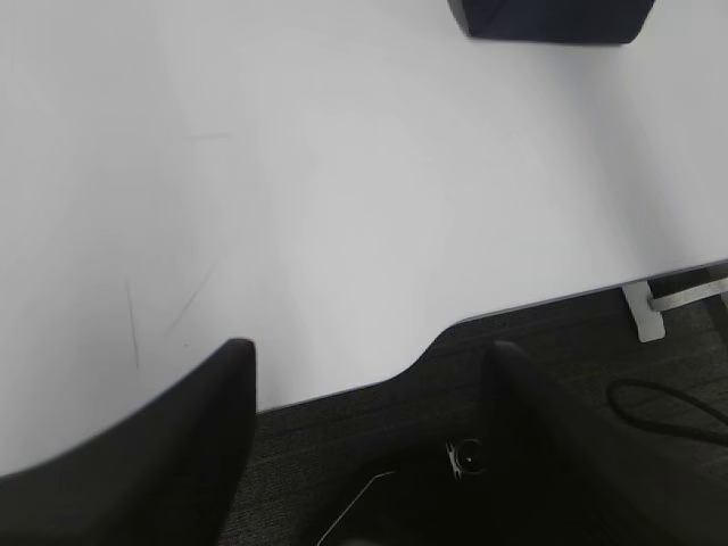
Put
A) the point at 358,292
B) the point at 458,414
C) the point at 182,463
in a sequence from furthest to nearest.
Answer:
1. the point at 458,414
2. the point at 358,292
3. the point at 182,463

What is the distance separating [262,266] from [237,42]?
0.547 feet

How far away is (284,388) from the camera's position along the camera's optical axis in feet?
1.059

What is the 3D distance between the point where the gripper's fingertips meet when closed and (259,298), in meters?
0.228

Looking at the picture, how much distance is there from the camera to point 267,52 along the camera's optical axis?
1.300ft

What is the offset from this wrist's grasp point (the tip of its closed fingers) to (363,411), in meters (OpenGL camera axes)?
(-0.003, -0.251, -0.888)

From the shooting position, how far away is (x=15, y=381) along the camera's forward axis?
1.011 ft

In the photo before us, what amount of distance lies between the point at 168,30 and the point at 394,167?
7.28 inches

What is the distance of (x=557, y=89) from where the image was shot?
0.413 metres

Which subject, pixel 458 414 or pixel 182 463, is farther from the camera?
pixel 458 414

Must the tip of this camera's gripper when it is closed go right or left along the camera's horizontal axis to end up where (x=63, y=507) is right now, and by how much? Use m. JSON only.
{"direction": "left", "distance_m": 0.033}

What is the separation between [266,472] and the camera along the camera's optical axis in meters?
0.955

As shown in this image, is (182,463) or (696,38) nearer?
(182,463)

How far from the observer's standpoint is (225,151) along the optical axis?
368 mm

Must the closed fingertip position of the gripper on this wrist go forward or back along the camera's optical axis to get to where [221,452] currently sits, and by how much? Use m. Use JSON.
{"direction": "back", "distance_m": 0.026}

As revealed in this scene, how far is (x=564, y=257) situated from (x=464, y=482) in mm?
547

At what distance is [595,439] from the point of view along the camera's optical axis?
0.263 feet

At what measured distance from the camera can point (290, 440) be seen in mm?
977

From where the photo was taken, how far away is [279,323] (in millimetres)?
335

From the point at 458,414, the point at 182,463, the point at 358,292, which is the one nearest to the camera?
the point at 182,463

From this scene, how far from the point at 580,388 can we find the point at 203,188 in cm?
97.4

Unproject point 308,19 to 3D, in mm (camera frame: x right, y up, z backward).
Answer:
(-40, 170, -409)

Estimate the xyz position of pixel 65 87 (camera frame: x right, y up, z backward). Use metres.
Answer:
(-0.195, 0.109, -0.370)

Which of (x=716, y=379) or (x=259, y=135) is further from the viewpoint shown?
(x=716, y=379)

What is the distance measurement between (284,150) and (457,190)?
0.119 metres

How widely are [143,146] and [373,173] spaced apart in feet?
0.490

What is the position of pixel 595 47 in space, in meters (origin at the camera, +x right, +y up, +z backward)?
(0.177, 0.158, -0.431)
